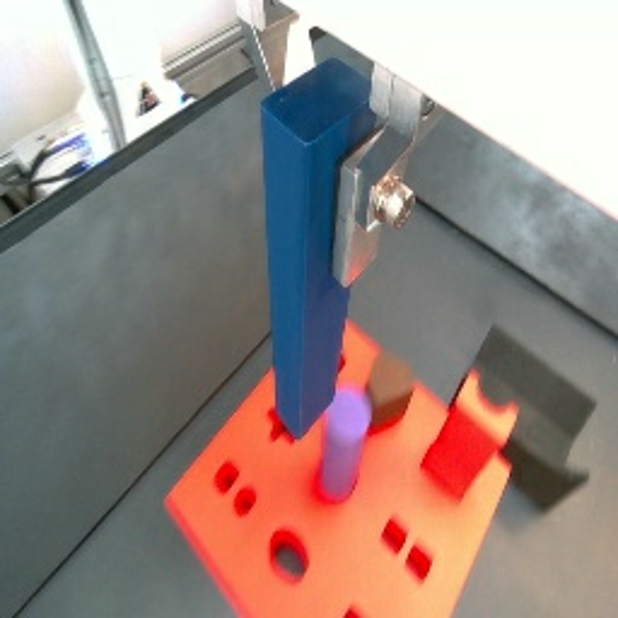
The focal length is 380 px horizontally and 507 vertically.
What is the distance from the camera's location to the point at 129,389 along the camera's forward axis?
15.47 inches

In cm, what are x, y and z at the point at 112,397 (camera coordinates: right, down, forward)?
(-19.3, 6.6, 38.4)

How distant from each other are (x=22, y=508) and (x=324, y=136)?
1.286 feet

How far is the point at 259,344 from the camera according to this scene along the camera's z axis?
484mm

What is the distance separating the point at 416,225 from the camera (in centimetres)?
58.5

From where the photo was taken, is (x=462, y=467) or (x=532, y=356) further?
(x=532, y=356)

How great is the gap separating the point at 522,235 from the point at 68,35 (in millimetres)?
636

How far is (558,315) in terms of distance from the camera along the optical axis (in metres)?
0.50

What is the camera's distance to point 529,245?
524 millimetres

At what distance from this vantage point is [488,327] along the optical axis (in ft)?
1.63

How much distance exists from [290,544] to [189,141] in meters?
0.34

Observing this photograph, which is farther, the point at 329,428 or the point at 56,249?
the point at 56,249

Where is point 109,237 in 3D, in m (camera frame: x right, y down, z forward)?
(-0.195, -0.056, 0.383)

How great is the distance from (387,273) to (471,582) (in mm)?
299

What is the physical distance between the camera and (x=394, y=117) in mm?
105

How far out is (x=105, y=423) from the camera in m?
0.38

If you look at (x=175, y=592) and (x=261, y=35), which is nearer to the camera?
(x=261, y=35)

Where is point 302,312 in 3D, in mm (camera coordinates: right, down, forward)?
(1, 0, 154)

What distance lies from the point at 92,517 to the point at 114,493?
0.03 meters

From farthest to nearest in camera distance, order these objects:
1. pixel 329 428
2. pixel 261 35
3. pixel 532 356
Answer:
pixel 532 356 → pixel 329 428 → pixel 261 35

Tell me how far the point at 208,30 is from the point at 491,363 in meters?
0.88

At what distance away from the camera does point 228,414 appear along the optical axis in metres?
0.44

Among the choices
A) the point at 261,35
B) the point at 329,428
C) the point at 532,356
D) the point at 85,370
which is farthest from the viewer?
the point at 532,356
